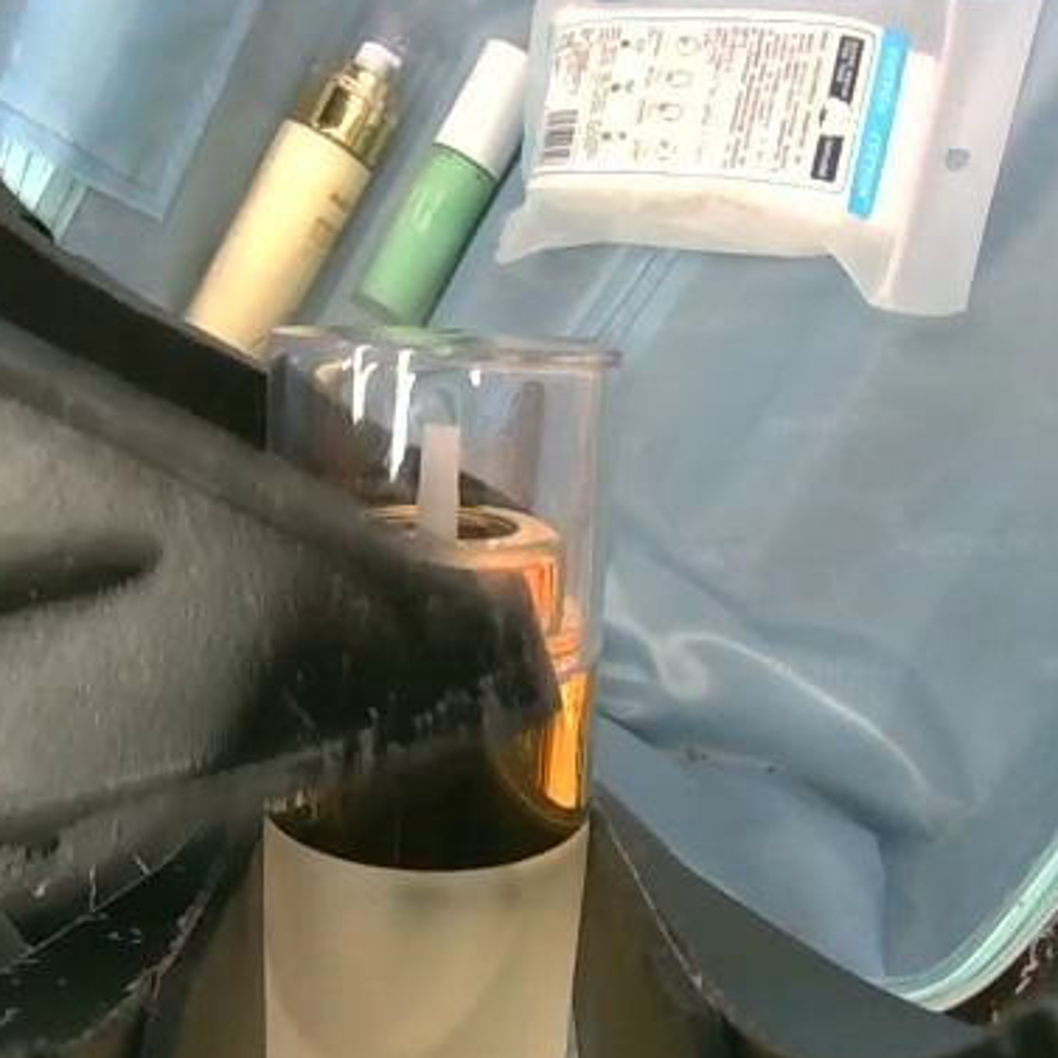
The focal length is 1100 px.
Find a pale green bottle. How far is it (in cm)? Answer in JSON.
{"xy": [447, 203], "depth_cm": 44.0}
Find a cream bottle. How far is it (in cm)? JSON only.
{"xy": [324, 155], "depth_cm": 45.2}
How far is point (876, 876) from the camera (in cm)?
34.6
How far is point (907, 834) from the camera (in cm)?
37.1
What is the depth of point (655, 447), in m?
0.412
